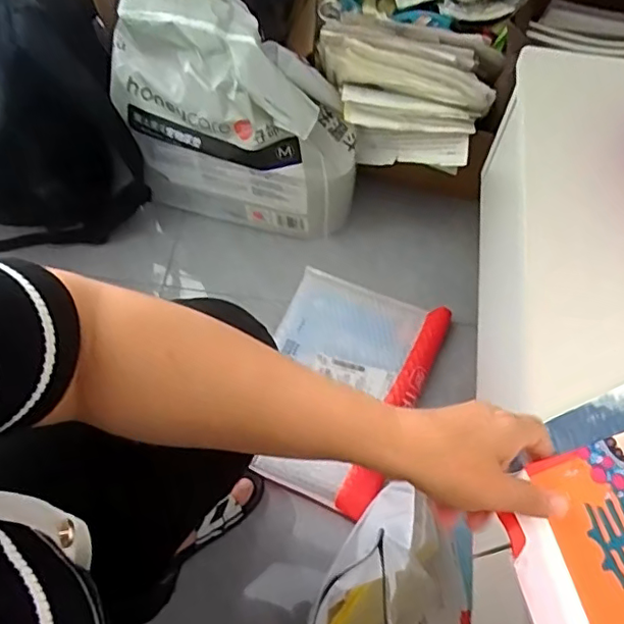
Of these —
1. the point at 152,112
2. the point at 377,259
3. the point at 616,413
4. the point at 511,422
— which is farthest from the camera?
the point at 377,259

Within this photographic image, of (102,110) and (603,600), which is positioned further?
(102,110)

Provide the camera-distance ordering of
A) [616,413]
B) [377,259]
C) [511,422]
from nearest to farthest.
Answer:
[511,422], [616,413], [377,259]

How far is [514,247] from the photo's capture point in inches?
26.94

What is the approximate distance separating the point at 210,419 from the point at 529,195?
0.496m

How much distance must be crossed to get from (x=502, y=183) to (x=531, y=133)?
0.072 meters

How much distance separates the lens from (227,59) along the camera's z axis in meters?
0.825

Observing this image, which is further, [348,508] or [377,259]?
[377,259]

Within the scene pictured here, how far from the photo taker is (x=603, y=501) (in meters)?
0.378

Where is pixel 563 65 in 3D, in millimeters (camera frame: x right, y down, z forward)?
(269, -258, 636)

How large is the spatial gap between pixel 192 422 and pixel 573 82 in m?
0.547

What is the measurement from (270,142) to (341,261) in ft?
0.851

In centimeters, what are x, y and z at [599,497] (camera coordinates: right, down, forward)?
(19.6, 12.7, 37.8)

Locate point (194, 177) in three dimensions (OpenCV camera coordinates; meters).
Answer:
(-0.182, -0.206, 0.963)

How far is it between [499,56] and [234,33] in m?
0.366

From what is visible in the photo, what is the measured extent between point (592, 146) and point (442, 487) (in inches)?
17.74

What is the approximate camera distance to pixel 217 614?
0.785m

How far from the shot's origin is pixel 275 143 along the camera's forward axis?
82.7 cm

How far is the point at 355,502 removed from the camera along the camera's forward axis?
0.787m

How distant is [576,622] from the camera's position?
0.354m

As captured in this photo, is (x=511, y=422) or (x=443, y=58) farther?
(x=443, y=58)

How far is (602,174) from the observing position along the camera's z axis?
1.982 ft

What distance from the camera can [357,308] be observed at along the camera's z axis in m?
0.913
